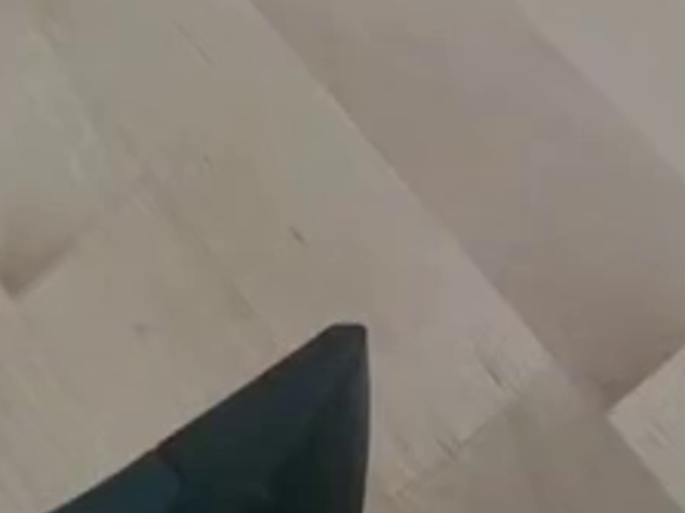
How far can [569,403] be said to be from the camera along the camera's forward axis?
8.23 inches

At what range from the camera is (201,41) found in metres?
0.256

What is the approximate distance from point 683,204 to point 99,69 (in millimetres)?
151

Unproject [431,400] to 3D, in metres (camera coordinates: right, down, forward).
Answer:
(0.020, 0.032, 0.219)

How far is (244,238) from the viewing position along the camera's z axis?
241 millimetres

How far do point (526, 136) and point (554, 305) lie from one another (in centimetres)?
4.0

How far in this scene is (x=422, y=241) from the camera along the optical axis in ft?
0.745

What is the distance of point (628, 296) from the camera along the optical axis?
0.210 meters

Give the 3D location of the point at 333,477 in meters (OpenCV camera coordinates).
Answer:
(0.000, 0.019, 0.086)

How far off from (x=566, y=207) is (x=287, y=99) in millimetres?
74

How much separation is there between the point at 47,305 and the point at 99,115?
0.050m

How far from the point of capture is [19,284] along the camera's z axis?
257 millimetres

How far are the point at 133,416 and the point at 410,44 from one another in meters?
0.109

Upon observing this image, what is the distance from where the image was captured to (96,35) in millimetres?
266

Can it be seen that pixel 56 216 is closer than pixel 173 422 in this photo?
No

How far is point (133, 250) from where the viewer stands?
9.81 inches

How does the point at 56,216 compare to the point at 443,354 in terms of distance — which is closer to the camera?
the point at 443,354

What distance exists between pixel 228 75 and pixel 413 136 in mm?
51

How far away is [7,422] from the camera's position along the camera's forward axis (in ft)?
0.820

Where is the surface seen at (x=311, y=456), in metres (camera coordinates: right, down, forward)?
(-0.002, 0.015, 0.078)
